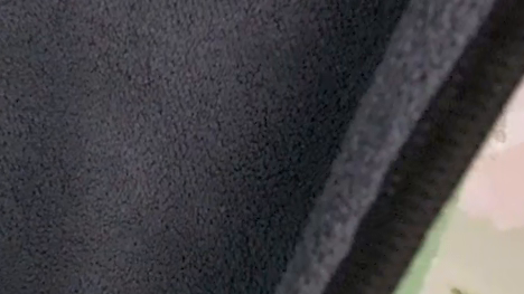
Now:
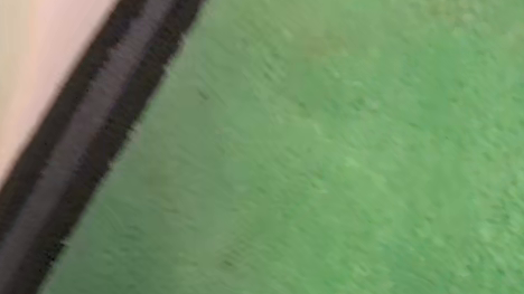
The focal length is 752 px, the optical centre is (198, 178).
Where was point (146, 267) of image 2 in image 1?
out of view
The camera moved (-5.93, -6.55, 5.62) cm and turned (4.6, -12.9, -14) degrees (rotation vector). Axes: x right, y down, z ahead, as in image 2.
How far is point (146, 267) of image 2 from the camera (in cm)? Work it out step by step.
In image 1: out of view, so can't triangulate
Estimated depth ≈ 16.5 cm
